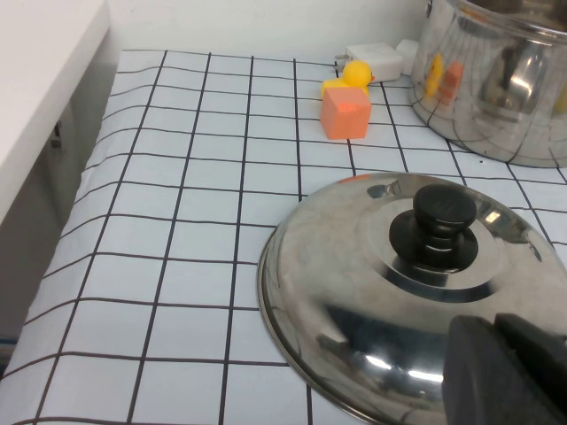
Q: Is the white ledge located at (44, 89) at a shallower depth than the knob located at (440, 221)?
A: No
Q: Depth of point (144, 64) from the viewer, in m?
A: 0.587 metres
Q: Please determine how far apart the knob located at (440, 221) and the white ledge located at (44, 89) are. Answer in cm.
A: 34.8 centimetres
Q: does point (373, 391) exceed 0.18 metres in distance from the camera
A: Yes
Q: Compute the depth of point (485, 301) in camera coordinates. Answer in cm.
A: 30.0 centimetres
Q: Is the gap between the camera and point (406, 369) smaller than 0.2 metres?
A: No
